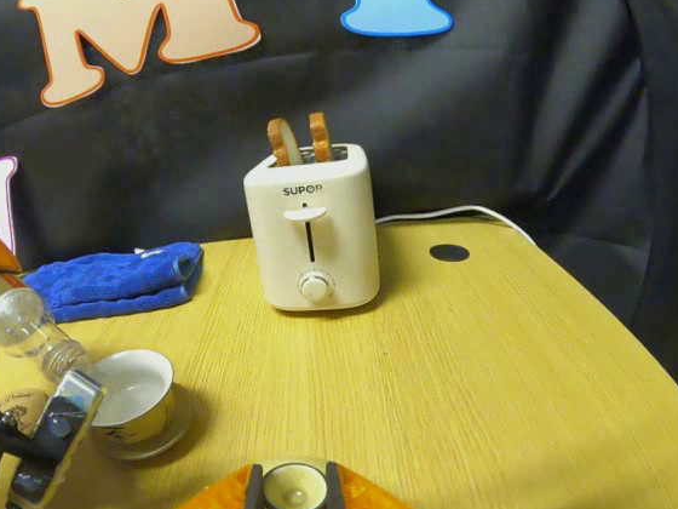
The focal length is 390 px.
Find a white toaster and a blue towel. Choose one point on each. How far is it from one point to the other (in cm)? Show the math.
White toaster: at (309, 199), depth: about 33.0 cm
Blue towel: at (115, 284), depth: about 47.0 cm
Gap across the image: about 26.0 cm
Depth gap = 47.0 - 33.0 = 14.0 cm
Straight-line distance = sqrt(gap across the image^2 + depth gap^2) = sqrt(26.0^2 + 14.0^2) = 29.5 cm
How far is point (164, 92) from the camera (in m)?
0.491
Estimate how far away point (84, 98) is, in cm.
47.9
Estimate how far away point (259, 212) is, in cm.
35.2
